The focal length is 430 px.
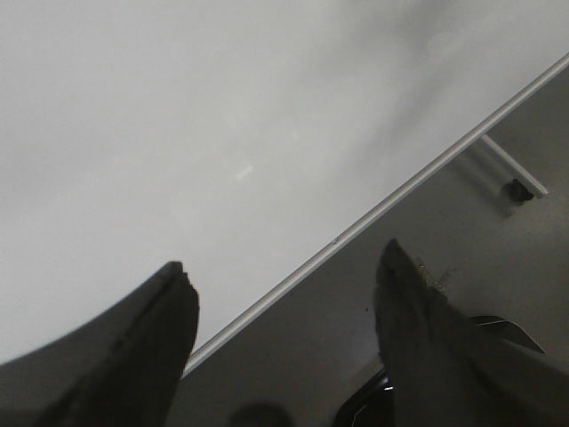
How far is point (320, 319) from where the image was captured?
3.670ft

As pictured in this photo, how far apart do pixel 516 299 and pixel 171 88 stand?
1.123 m

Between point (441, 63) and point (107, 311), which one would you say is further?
point (441, 63)

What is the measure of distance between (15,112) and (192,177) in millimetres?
125

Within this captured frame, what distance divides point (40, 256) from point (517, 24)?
1.648 feet

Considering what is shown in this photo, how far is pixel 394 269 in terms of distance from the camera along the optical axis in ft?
0.349

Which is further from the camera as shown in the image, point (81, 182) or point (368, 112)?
point (368, 112)

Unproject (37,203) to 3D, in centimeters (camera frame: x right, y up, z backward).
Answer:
(-16.4, -0.6, -29.1)

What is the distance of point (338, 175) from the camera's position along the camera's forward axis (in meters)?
0.428

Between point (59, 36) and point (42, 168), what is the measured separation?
0.084 m

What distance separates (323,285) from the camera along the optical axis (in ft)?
3.776

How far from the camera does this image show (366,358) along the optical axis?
1.079m

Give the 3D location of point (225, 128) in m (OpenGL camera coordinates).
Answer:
(-0.047, 0.051, -0.341)

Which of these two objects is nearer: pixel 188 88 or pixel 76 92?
pixel 76 92

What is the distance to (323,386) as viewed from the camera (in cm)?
105.5

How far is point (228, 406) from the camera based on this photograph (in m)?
1.045

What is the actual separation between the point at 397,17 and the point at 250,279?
10.83 inches

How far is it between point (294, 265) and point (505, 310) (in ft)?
2.935

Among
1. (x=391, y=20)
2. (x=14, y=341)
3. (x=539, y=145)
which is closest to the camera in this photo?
(x=14, y=341)

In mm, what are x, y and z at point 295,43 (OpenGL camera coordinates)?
(8, 117, -341)

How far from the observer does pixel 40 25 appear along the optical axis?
9.82 inches

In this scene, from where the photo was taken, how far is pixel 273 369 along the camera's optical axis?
3.528ft

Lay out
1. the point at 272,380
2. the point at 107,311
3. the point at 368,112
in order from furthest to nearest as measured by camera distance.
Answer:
the point at 272,380 > the point at 368,112 > the point at 107,311
